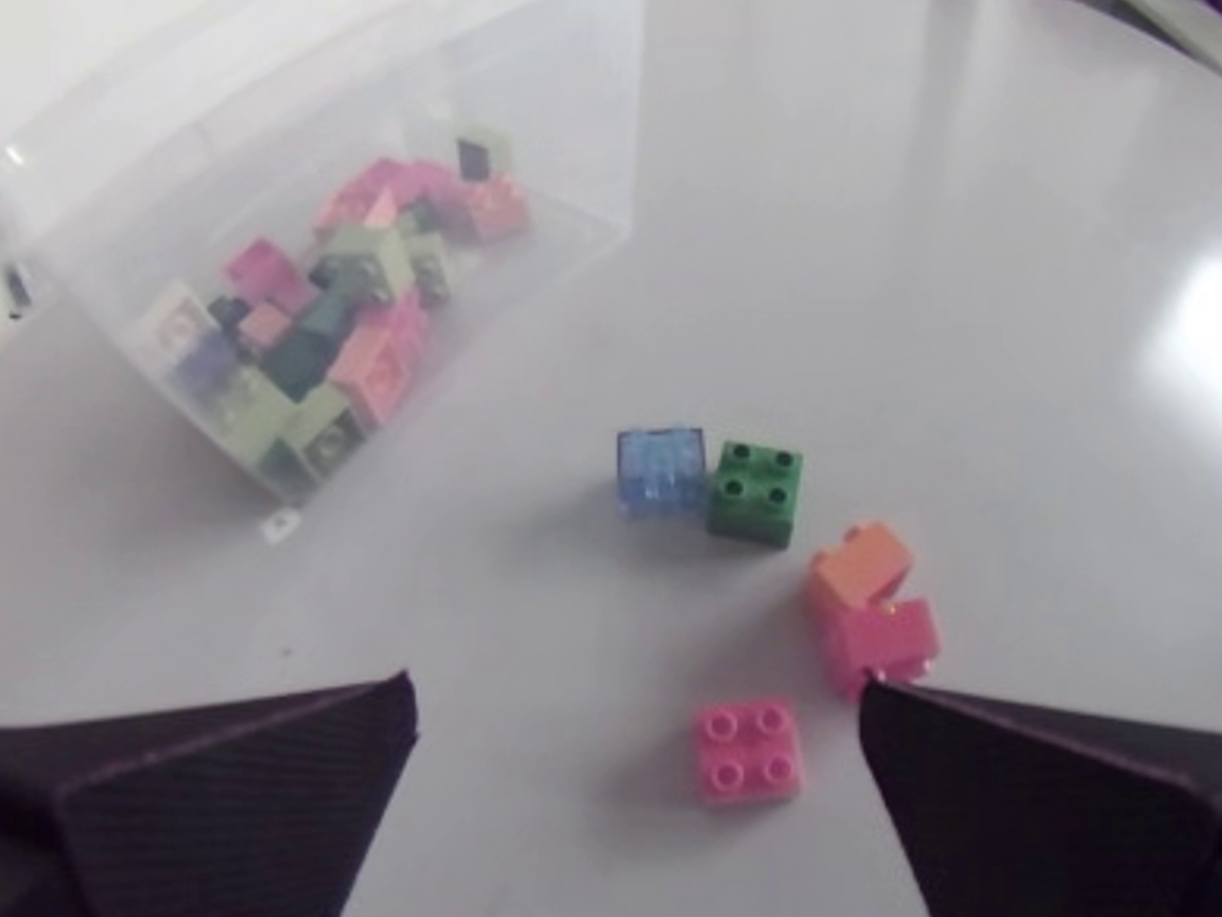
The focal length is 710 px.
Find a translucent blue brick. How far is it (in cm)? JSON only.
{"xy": [659, 455], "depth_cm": 25.7}
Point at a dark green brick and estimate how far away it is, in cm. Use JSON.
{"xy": [751, 496], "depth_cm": 25.7}
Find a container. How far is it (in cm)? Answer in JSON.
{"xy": [332, 171], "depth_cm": 19.7}
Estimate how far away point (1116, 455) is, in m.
0.275
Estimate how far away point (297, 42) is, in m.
0.281
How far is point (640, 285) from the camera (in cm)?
34.5
